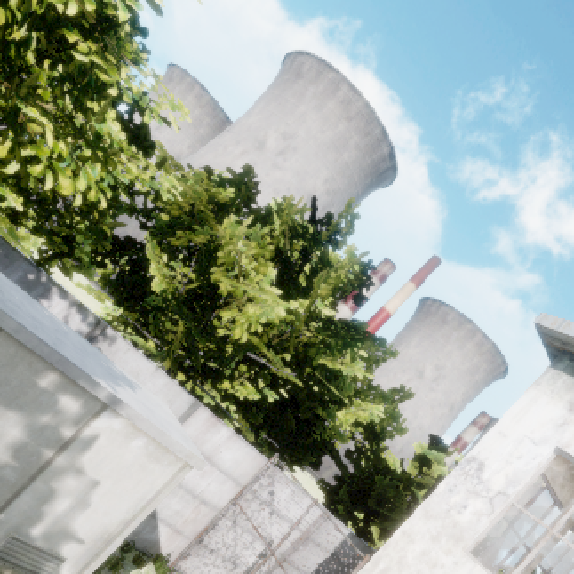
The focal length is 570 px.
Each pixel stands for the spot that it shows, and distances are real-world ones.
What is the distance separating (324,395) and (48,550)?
394 inches

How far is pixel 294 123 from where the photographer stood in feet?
277

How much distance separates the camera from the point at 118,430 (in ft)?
26.6

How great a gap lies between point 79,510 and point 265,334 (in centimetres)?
732

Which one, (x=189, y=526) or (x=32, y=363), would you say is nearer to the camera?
(x=32, y=363)

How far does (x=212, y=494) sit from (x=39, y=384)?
762cm

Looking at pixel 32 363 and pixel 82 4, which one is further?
pixel 32 363

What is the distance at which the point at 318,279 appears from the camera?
40.0 feet

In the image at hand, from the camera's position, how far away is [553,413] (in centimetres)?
1059

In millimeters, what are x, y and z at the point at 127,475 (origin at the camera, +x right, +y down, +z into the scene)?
(-2414, 2881, 8360)

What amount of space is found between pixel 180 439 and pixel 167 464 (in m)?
0.43

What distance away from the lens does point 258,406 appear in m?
14.3

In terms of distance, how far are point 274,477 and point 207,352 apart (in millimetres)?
4052

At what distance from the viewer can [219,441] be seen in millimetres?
13508

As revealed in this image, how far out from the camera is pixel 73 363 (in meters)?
7.52

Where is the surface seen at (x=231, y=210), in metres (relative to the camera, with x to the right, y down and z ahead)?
(-1.29, -1.70, 14.27)

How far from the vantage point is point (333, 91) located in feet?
278

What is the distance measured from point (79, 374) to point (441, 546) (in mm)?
7141

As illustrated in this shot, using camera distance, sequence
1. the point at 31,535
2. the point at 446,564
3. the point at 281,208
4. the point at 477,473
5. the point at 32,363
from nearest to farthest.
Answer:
1. the point at 32,363
2. the point at 31,535
3. the point at 446,564
4. the point at 477,473
5. the point at 281,208

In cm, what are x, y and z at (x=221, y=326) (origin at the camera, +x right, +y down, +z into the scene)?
(-163, 108, 1444)

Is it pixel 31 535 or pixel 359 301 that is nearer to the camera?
pixel 31 535

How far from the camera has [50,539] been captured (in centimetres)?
805

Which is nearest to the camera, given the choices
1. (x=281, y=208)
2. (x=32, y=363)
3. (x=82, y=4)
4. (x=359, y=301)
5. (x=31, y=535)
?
(x=82, y=4)
